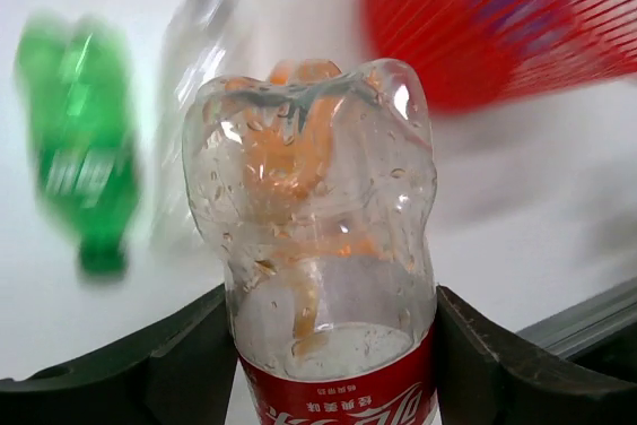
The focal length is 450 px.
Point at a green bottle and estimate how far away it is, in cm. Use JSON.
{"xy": [70, 67], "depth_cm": 27.4}
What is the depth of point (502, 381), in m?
0.076
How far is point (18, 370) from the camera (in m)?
0.296
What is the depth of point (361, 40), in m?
0.391
